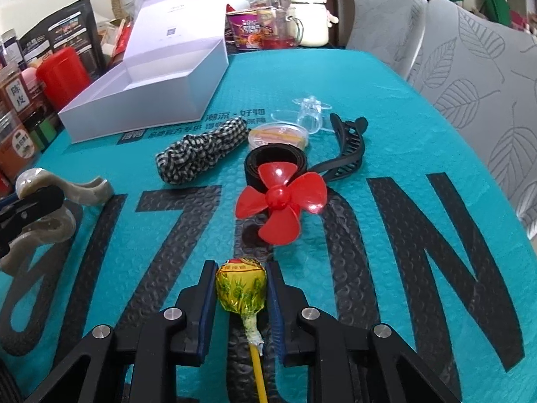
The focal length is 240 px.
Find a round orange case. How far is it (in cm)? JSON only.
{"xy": [280, 133], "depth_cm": 20.0}
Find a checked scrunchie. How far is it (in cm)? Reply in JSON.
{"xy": [200, 153], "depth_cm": 18.0}
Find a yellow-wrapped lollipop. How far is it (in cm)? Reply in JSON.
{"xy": [241, 287], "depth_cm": 9.7}
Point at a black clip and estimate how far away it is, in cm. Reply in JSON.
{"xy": [348, 145], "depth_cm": 17.4}
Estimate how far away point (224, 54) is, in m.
0.363
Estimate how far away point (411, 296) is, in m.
0.105
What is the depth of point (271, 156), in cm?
16.7
